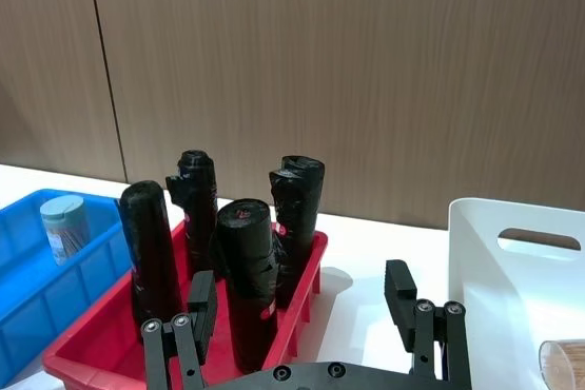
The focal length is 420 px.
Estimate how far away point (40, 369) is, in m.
0.385
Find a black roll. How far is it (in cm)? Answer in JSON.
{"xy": [156, 294], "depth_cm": 38.8}
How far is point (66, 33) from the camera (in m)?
0.679
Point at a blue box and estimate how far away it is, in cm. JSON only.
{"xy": [17, 324], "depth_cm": 37.0}
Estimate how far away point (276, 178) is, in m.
0.426
